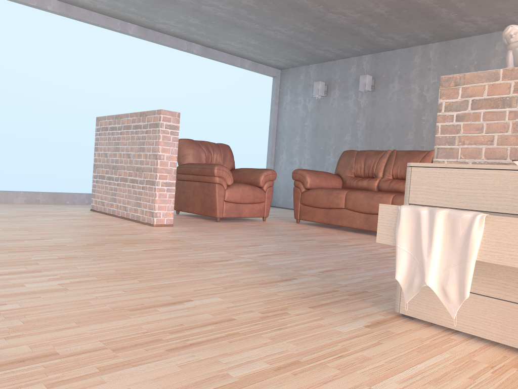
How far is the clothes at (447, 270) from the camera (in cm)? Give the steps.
Edges: (454, 209), (454, 326)
Actual span ≈ 38.0 cm
Span in pixels = 326 - 209 = 117 px
Focal length ≈ 450 px
Depth = focal length · actual span / span in pixels = 450 · 38.0 / 117 = 146.2 cm
